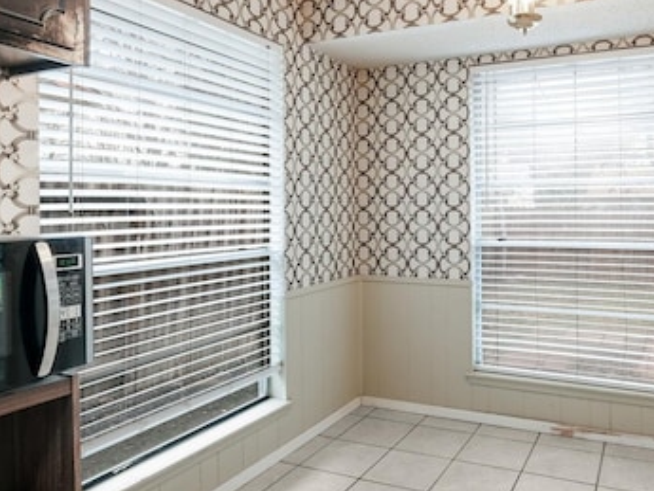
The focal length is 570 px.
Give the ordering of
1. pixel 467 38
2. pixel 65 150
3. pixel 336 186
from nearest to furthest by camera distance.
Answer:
pixel 65 150 < pixel 467 38 < pixel 336 186

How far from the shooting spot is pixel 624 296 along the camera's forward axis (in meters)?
3.13

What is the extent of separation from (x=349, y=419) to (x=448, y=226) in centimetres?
142

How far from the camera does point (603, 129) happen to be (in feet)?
10.2

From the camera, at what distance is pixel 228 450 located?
295 centimetres

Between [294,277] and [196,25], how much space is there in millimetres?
1428

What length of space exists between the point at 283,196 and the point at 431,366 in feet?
5.07

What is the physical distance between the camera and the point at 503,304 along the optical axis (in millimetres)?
3552

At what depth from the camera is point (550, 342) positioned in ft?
11.1

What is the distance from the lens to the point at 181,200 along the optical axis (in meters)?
2.72

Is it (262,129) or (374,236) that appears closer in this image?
(262,129)

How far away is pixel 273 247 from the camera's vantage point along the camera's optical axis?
326 centimetres

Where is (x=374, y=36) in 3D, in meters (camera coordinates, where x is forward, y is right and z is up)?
(3.16, 0.28, 1.18)

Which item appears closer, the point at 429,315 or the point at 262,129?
the point at 262,129

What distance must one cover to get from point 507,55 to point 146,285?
244 cm

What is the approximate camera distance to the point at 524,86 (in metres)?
3.38

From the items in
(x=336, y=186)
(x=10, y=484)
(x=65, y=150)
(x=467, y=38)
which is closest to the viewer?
(x=10, y=484)

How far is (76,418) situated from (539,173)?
276 cm

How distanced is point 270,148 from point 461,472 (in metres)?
2.01

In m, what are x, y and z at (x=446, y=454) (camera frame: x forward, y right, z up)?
(3.20, 0.69, -1.17)

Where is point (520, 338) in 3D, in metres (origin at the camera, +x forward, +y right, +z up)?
(3.51, 1.24, -0.59)

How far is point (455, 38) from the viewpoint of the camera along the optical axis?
313 centimetres

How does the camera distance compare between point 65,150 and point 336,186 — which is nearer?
point 65,150
